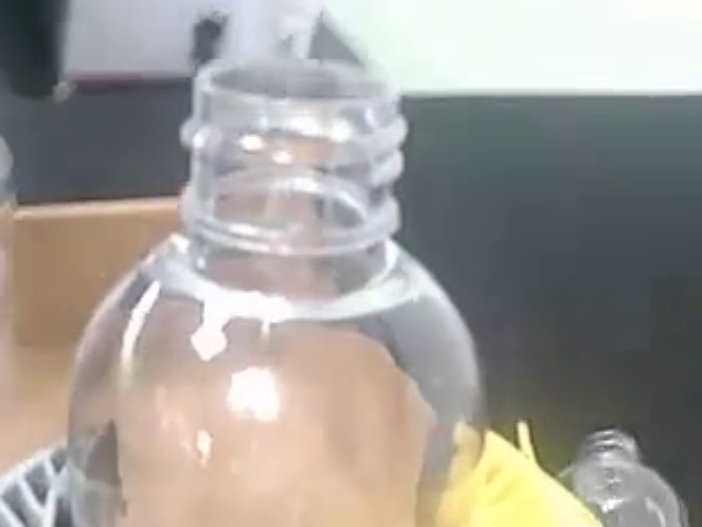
### how far is pixel 548,273 from pixel 478,278 in real life
Tell me briefly.
The 3D distance between pixel 478,278 and pixel 548,273 comes to 3.8 cm.

### What's the spatial distance between pixel 405,391 and pixel 282,466? Tell me briefly.
Pixel 405,391 and pixel 282,466 are 1.4 cm apart.

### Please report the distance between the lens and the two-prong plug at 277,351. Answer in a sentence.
I can't tell, because I don't see any two-prong plug.

### How far does the round-shouldered bottle at 287,291 lie from the point of view of this shot? Answer in a sentence.
The round-shouldered bottle at 287,291 lies at roughly 9.6 cm from the camera.

